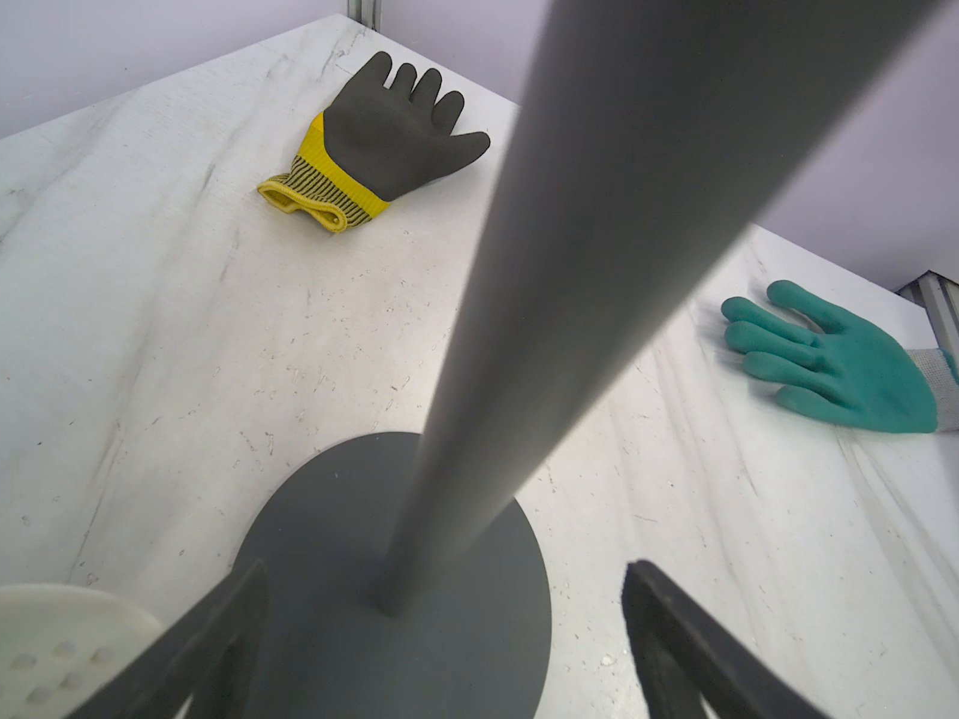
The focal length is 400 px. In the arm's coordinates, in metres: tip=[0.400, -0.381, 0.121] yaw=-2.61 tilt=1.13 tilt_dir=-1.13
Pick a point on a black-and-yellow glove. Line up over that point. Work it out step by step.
Black-and-yellow glove: pixel (379, 145)
Spot straight below the gripper: (413, 624)
Gap right in the image ≈ -0.044 m
Gap up in the image ≈ 0.294 m
Image right, in the arm's axes = (cos(yaw), sin(yaw)) = (cos(-2.61), sin(-2.61)) = (-0.862, -0.507)
Image up, in the arm's axes = (-sin(yaw), cos(yaw)) = (0.507, -0.862)
Move = gap right * image right + gap up * image up = -0.044 * (-0.862, -0.507) + 0.294 * (0.507, -0.862) = (0.187, -0.231) m
Goal = tip + move = (0.400, -0.381) + (0.187, -0.231) = (0.587, -0.612) m
Length of the move = sqrt(0.187^2 + (-0.231)^2) = 0.297 m
Lined up already (within 0.02 m)? 0.297 >= 0.02, so no
